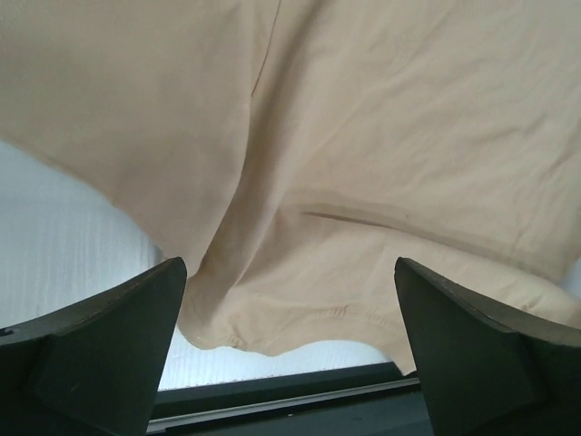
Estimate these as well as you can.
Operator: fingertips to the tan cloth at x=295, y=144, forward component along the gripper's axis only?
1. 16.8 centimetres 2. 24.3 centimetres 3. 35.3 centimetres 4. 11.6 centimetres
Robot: 4
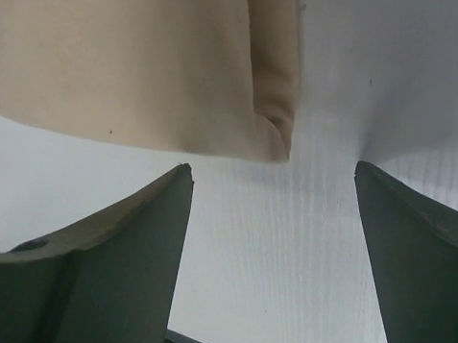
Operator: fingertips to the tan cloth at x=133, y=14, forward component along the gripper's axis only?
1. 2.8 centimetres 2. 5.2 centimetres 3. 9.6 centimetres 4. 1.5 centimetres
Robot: 2
